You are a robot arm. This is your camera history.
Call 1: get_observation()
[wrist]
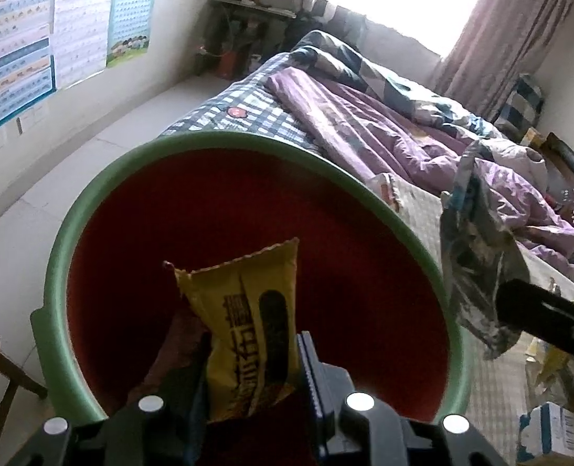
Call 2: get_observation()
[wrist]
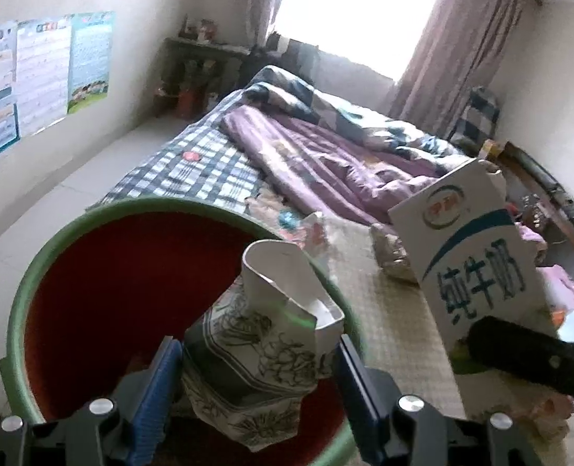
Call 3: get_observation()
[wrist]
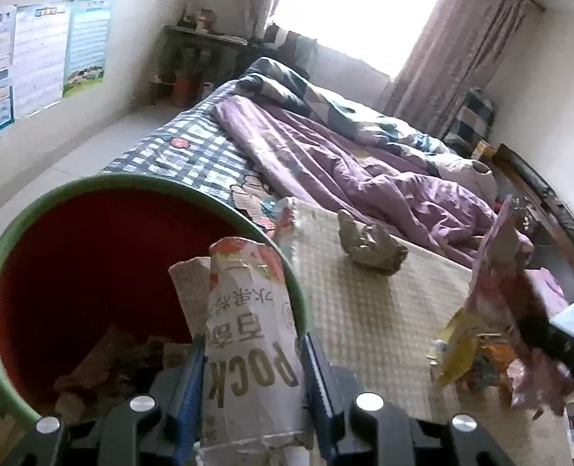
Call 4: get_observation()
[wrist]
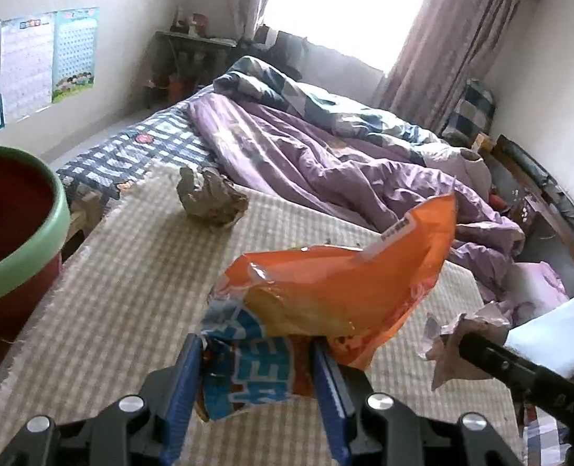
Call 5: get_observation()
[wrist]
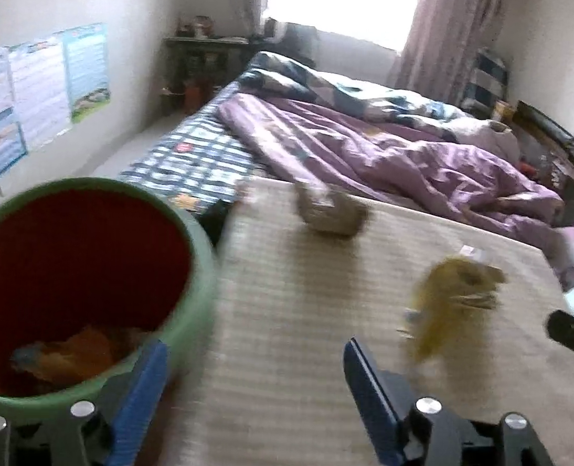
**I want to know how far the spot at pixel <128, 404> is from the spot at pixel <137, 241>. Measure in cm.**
25.6

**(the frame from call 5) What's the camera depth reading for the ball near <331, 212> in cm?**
33.4

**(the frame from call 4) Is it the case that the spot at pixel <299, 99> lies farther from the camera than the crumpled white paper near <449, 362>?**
Yes.

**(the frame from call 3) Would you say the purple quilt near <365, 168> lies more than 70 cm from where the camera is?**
Yes.

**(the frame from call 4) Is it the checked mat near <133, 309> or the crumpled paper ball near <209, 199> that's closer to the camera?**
checked mat

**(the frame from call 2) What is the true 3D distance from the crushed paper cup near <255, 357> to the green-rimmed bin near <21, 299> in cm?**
15.3

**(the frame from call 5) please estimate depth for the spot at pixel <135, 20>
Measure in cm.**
170.4

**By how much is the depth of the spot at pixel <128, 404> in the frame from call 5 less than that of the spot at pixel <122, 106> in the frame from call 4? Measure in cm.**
211.6

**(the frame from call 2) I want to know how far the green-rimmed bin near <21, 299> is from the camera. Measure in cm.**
14.1

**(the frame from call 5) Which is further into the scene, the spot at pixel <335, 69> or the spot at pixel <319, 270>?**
spot at pixel <335, 69>

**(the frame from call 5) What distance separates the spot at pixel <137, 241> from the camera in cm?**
29.8

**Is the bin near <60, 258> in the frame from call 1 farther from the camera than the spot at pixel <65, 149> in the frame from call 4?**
No.

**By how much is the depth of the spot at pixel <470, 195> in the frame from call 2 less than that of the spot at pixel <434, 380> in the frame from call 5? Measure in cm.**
12.3

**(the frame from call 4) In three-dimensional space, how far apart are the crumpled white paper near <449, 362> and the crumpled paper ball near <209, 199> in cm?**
26.8

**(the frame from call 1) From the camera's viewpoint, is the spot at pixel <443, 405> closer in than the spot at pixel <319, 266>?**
Yes.

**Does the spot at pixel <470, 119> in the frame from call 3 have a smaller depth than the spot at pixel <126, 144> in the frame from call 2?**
No.

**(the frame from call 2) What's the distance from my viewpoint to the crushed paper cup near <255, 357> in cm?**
9.7

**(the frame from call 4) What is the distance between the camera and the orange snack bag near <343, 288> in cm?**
11.5

